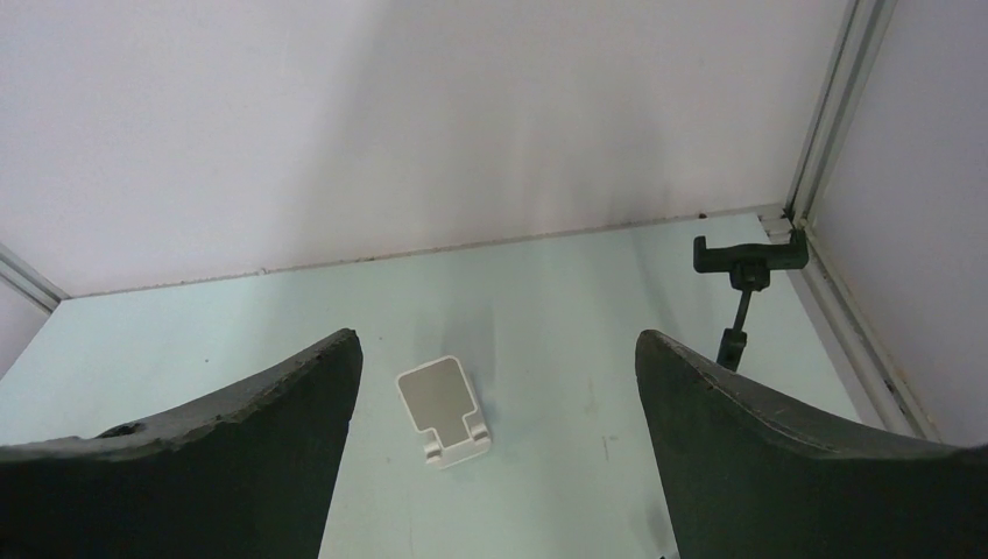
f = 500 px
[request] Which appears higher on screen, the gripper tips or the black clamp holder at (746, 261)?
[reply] The black clamp holder at (746, 261).
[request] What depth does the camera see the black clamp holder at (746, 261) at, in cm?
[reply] Roughly 36.5 centimeters.
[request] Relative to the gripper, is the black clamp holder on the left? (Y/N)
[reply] N.
